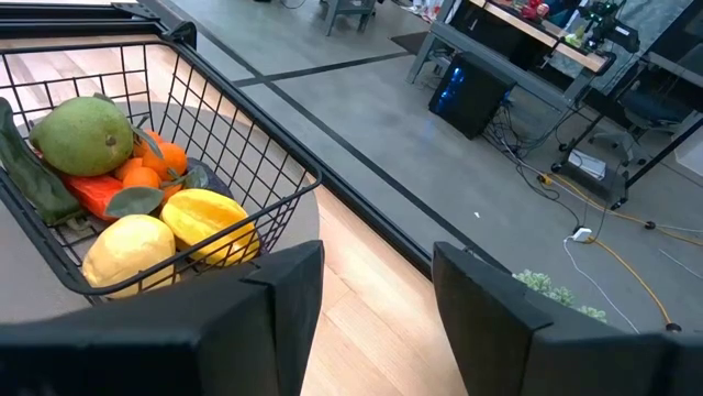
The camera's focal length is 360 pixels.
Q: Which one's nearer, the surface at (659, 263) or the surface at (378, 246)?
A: Between the surface at (659, 263) and the surface at (378, 246), the one closer to the camera is the surface at (378, 246).
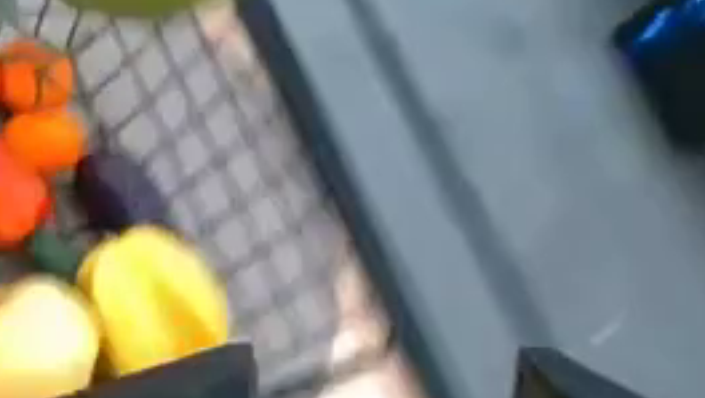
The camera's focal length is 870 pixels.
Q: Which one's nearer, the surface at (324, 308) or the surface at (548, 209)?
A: Between the surface at (324, 308) and the surface at (548, 209), the one closer to the camera is the surface at (324, 308).
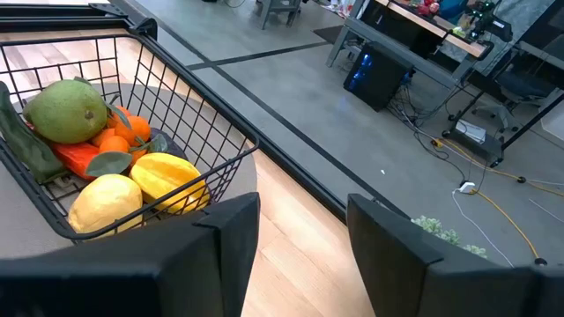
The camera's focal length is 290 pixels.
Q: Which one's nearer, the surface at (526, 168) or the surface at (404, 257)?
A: Between the surface at (526, 168) and the surface at (404, 257), the one closer to the camera is the surface at (404, 257).
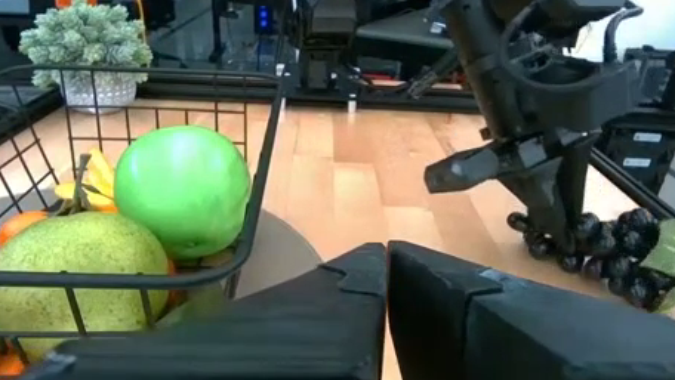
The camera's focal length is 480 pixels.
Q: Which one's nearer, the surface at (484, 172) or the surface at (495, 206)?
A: Between the surface at (484, 172) and the surface at (495, 206), the one closer to the camera is the surface at (484, 172).
